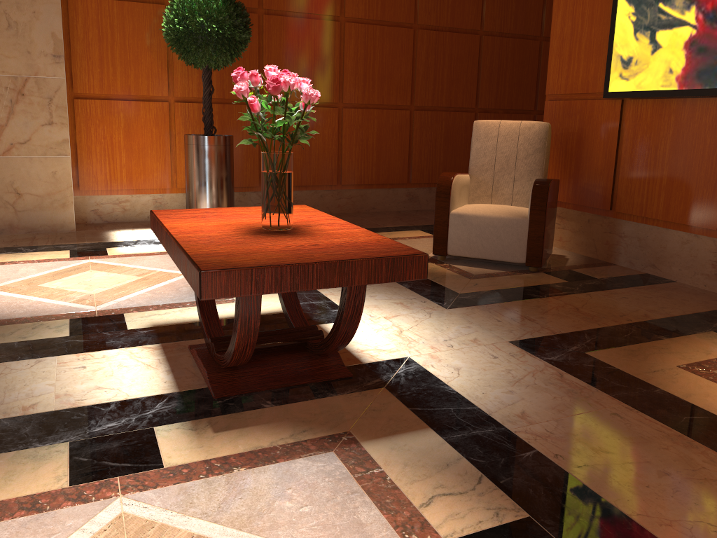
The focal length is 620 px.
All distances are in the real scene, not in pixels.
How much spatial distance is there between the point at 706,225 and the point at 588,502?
264cm

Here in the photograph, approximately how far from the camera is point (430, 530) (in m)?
1.47

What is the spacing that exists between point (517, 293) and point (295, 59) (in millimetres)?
3371

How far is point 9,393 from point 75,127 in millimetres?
3566

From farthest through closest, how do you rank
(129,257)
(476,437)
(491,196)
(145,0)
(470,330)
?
(145,0), (491,196), (129,257), (470,330), (476,437)

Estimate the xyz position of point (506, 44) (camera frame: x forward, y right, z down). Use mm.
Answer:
(6709, 1601, -2158)

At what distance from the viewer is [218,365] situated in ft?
7.39

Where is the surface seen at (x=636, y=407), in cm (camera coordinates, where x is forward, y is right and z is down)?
(214, 96, 56)

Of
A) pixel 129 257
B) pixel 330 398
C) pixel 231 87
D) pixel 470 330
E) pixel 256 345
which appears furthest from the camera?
pixel 231 87

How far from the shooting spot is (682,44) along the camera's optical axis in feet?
12.0

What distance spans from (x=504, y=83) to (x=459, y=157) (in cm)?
97

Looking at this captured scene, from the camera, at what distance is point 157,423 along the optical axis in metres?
1.94

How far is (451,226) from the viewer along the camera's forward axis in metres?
4.19

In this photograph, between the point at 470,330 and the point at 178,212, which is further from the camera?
the point at 470,330

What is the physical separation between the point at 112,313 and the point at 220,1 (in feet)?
8.97

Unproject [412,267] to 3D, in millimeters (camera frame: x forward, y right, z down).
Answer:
(1967, 172, 73)

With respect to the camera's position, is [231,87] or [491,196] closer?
[491,196]

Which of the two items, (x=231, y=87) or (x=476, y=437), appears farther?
(x=231, y=87)

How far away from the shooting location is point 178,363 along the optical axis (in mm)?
2417

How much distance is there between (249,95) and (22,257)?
2.67m

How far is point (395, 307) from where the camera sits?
3199mm

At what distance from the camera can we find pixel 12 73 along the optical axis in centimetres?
460

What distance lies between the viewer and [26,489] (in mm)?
1589
